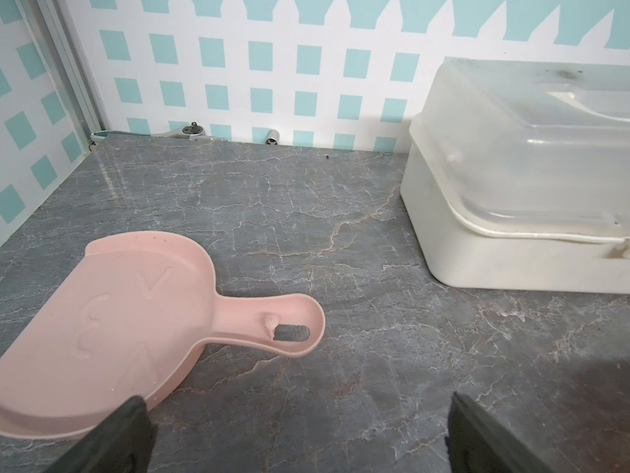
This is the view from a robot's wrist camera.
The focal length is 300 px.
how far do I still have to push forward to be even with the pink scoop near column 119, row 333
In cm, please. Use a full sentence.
The approach-axis offset between the TCP and the pink scoop near column 119, row 333 is 9.4 cm.
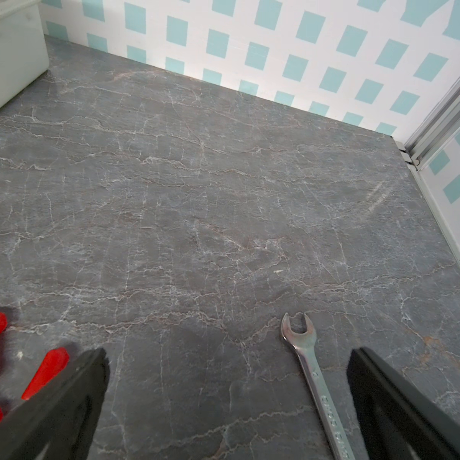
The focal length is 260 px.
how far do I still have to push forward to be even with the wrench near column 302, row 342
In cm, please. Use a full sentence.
The approach-axis offset between the TCP and the wrench near column 302, row 342 is 6.4 cm.
